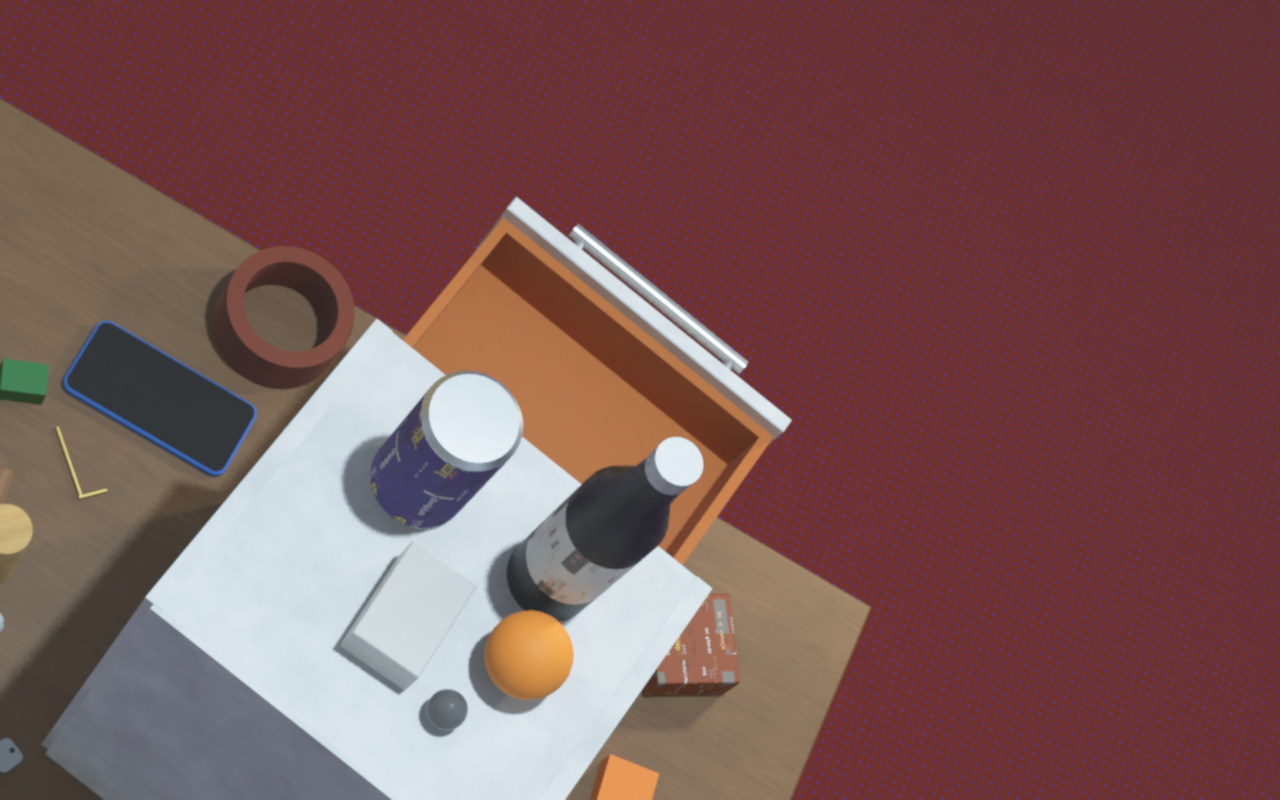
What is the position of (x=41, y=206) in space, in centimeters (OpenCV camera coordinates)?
(-46.9, -15.2, 224.9)

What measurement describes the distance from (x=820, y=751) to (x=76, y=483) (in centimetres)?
136.0

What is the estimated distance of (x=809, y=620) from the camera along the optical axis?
2364 mm

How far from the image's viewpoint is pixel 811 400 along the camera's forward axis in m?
3.492

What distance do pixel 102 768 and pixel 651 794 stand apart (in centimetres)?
43.6

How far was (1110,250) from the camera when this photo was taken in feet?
12.256

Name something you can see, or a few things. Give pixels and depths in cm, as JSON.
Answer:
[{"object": "hex key", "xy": [73, 472], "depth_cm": 217.8}, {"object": "ball", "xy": [447, 709], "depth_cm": 179.6}]

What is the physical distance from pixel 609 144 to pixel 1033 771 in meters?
0.914

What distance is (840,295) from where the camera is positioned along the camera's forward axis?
3561 millimetres

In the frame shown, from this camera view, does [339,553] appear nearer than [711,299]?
Yes

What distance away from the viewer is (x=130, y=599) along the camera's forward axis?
216.2cm

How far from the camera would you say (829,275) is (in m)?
3.565

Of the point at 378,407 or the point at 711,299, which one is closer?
the point at 378,407

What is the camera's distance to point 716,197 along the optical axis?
139.61 inches

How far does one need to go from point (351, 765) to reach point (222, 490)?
0.482m

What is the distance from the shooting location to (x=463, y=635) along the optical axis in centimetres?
184.5

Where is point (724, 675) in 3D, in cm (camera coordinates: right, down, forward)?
(6.7, 21.8, 227.7)

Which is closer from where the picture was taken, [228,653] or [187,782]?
[228,653]
